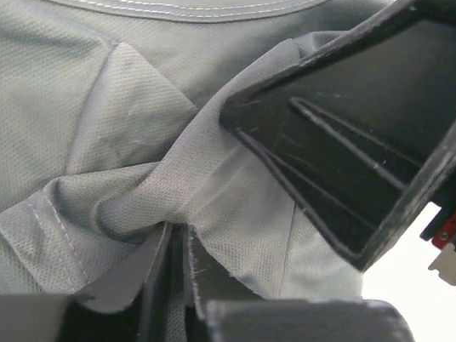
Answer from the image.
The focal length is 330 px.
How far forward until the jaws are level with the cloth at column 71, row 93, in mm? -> approximately 29 millimetres
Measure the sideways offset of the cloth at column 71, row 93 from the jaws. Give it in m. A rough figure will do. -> left 0.04 metres
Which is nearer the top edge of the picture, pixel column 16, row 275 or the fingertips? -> the fingertips
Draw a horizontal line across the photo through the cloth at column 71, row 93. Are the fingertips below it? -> yes
